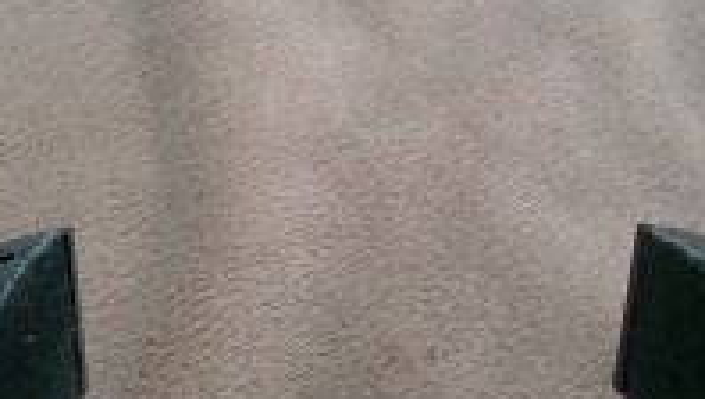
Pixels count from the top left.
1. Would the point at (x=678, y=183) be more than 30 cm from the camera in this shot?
no
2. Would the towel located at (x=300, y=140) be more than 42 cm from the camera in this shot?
no
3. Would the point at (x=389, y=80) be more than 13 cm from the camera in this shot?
yes
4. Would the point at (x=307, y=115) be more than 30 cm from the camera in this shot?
no
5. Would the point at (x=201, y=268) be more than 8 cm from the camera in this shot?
yes
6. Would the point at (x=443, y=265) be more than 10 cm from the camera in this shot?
yes
